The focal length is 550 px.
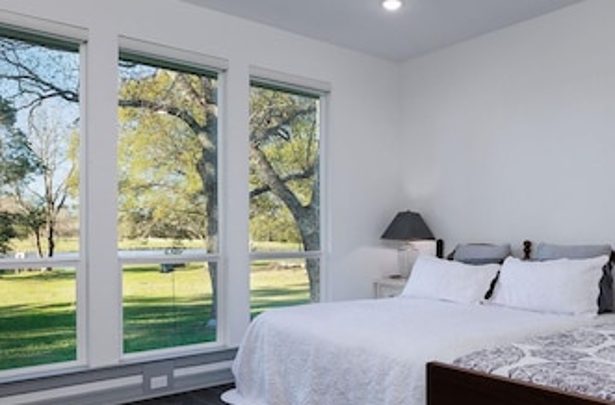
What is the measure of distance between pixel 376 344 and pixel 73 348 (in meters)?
2.38

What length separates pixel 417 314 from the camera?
11.7 feet

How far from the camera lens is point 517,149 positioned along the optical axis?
4.62 m

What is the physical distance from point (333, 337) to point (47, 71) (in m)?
2.77

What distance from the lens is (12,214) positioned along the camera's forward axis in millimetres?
4082

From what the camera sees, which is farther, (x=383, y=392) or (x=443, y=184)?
(x=443, y=184)

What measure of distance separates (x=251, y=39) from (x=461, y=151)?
2.14 meters

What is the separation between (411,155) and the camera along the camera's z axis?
225 inches

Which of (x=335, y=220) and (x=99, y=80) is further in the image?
(x=335, y=220)

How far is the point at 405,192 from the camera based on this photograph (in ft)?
18.9

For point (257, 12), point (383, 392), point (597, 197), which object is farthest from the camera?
point (257, 12)

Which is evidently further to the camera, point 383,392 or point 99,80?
point 99,80

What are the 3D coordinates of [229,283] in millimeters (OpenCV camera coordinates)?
(-627, 690, 4729)

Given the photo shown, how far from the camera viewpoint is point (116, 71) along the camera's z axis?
435 cm

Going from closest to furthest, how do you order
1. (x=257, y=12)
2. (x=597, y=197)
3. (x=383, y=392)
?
(x=383, y=392) → (x=597, y=197) → (x=257, y=12)

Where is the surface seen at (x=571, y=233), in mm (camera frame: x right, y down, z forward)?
(2127, 244, 4144)

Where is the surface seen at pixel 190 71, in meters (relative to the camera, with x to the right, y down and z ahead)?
(-0.92, -1.06, 4.82)

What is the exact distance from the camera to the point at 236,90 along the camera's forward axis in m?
4.85

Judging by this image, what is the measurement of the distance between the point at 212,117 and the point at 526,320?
10.0 feet

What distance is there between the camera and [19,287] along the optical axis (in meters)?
4.05

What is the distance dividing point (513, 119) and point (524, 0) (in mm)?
979

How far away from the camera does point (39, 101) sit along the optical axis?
4217 millimetres

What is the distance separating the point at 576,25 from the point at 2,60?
13.7ft
